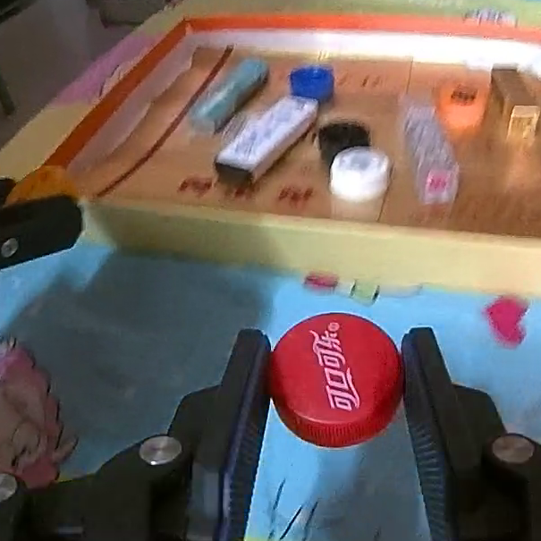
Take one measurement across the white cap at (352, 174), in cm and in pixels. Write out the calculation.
True span ≈ 3.0 cm
Edges: (330, 174), (389, 174)
Apparent span = 389 - 330 = 59 px
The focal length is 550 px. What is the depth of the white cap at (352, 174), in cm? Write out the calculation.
Distance from the camera = focal length * true span / apparent span = 550 * 3.0 / 59 = 28.0 cm
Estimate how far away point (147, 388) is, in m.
0.208
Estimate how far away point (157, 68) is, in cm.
38.9
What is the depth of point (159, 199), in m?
0.276
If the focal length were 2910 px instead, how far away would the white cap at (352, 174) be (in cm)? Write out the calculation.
Distance from the camera = focal length * true span / apparent span = 2910 * 3.0 / 59 = 148.0 cm
